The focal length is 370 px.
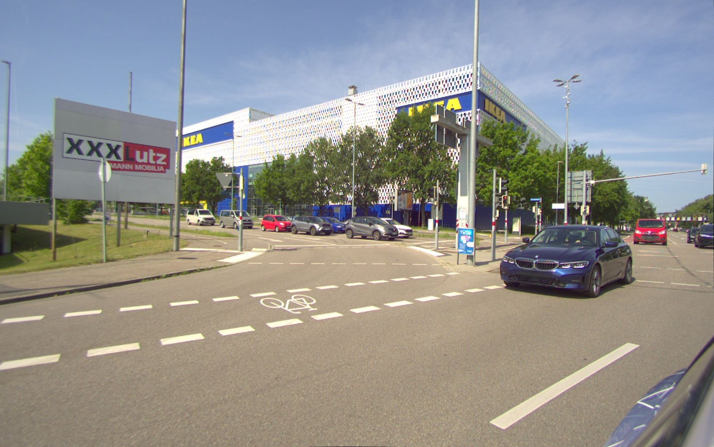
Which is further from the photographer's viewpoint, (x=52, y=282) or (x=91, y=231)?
(x=91, y=231)

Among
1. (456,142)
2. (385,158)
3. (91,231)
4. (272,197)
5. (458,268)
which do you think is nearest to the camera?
(458,268)

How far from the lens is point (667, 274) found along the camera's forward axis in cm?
1057

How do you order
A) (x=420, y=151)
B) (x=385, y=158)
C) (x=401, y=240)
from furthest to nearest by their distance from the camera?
(x=385, y=158) > (x=420, y=151) > (x=401, y=240)

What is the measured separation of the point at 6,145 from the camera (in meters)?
34.0

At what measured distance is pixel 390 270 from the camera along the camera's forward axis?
11.0 meters

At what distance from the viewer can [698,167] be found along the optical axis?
94.3 ft

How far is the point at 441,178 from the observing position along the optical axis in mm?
52181

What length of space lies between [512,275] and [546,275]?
0.77m

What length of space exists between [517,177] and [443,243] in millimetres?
29571

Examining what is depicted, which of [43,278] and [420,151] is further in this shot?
[420,151]

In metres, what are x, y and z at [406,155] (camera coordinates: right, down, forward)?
(8.16, -9.11, 55.24)

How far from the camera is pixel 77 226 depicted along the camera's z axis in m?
32.9

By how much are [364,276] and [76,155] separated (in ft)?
49.5

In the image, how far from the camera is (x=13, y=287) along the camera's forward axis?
7115 mm

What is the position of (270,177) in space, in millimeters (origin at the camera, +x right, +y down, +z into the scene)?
(-17005, -8456, 77005)

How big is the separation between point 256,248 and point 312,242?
4.91 metres

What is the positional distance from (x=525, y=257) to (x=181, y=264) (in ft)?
30.3

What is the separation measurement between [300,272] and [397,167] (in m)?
50.0

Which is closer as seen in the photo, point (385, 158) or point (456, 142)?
point (456, 142)

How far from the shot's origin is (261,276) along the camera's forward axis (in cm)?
939

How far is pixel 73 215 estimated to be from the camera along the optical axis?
113ft

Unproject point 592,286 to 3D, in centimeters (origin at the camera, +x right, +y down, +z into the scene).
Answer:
(470, 126, 722)
